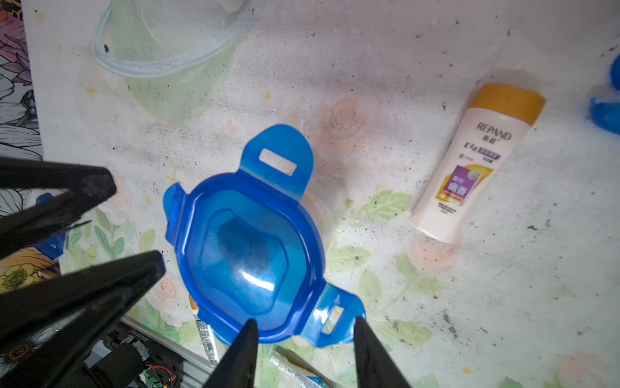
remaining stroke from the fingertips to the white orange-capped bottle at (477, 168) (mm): 102
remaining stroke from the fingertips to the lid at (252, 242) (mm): 23
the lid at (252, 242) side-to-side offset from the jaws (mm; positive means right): -26
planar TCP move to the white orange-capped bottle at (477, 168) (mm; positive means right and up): [+134, +34]
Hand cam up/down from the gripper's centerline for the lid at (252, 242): up
